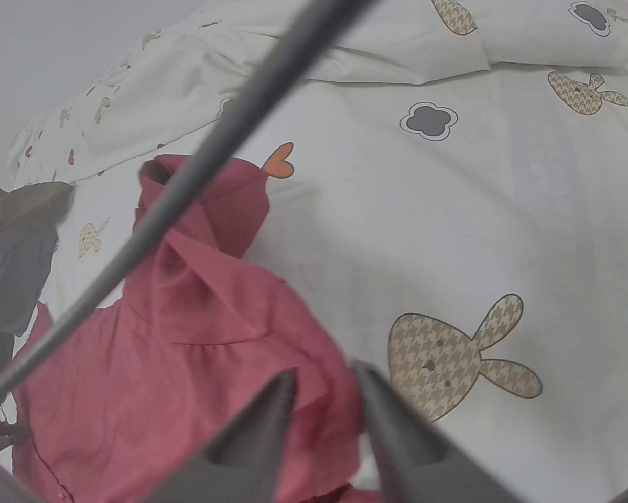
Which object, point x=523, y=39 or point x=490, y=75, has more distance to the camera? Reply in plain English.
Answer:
Of point x=523, y=39 and point x=490, y=75, the more remote from the camera is point x=490, y=75.
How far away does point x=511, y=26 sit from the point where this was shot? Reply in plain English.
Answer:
Seen from the camera, point x=511, y=26 lies at a depth of 141 millimeters.
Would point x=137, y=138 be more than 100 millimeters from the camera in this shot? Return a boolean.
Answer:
True
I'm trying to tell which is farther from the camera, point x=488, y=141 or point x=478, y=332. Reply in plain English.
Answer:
Between point x=488, y=141 and point x=478, y=332, the object deeper in the scene is point x=488, y=141.
